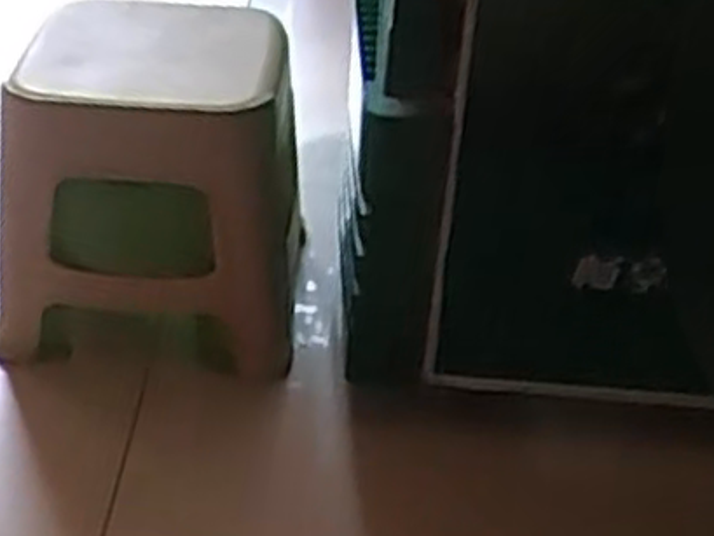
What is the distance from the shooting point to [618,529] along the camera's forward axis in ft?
3.62

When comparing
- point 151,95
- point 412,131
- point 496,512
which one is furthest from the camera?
point 496,512

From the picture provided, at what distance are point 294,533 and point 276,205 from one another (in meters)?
0.35

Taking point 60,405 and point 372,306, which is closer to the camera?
point 372,306

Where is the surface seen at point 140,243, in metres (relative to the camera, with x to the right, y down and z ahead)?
(-0.196, -0.022, 1.070)

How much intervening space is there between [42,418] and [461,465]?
422mm

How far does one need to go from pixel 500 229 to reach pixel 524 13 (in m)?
0.18

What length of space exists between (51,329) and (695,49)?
2.098ft

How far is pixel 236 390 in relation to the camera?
1135mm

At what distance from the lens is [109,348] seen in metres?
1.13

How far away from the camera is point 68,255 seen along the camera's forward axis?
1085mm

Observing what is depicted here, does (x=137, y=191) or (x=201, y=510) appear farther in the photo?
(x=201, y=510)

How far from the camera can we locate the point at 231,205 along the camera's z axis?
3.410 feet

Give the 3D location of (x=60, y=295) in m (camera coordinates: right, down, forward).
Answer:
(-0.279, 0.026, 1.108)

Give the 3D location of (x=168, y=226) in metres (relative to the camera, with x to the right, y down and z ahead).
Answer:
(-0.168, -0.037, 1.056)

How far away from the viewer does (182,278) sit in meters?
1.08

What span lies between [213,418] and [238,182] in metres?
0.25

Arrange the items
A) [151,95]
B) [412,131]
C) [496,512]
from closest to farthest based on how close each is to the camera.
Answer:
[412,131] < [151,95] < [496,512]

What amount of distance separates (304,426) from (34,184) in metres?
0.34

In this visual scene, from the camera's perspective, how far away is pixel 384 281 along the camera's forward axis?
3.311 ft

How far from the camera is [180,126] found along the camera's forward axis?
1013 millimetres

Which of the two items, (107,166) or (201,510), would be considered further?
(201,510)

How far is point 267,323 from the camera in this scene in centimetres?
110.2
